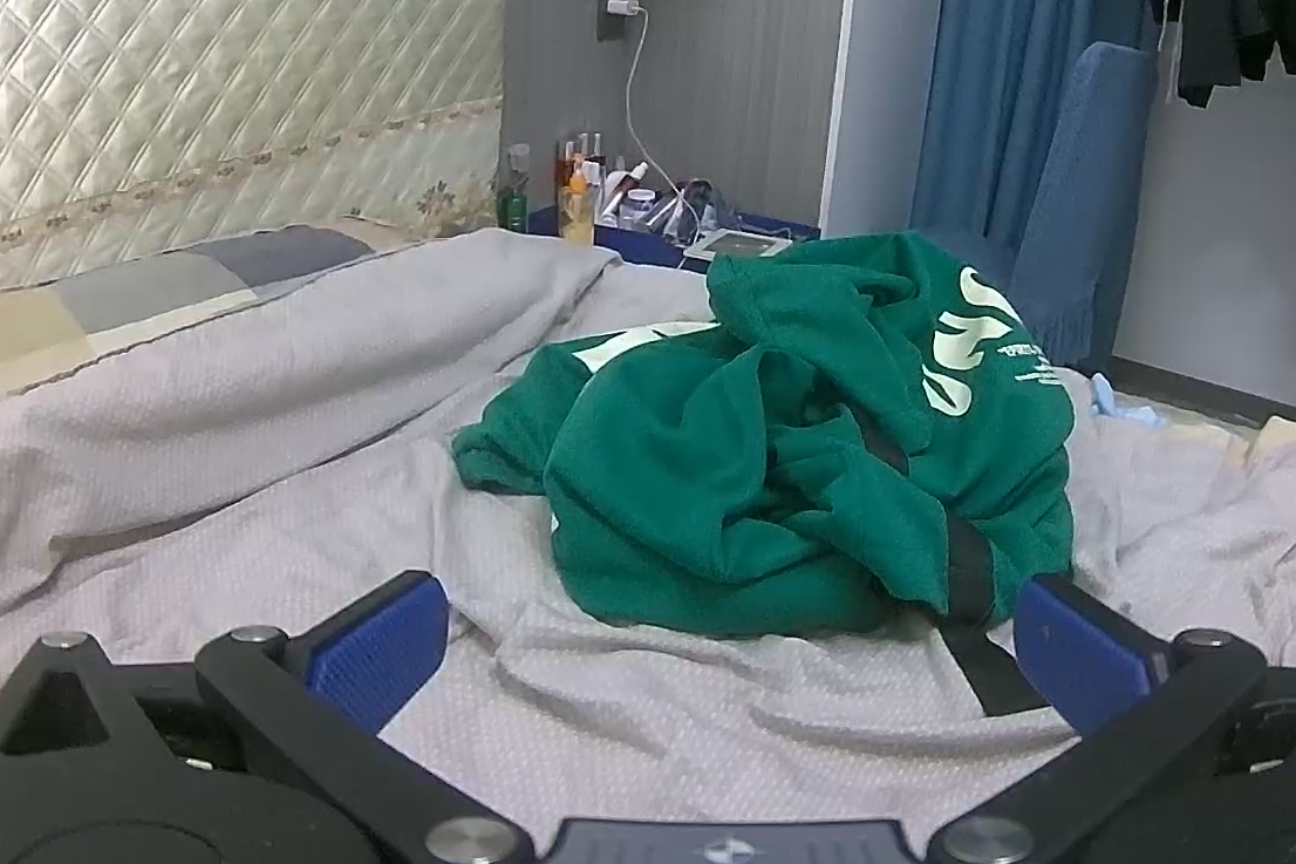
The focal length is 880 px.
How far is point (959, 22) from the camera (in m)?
2.18
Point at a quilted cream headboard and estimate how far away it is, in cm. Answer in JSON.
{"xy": [90, 50], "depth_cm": 70.3}
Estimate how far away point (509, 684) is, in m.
0.46
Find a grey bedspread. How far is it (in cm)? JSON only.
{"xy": [148, 485], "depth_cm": 51.9}
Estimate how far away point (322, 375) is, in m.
0.67
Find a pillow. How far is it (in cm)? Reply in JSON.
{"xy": [33, 333], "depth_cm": 59.4}
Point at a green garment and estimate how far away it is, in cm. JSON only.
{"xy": [795, 461], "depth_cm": 57.9}
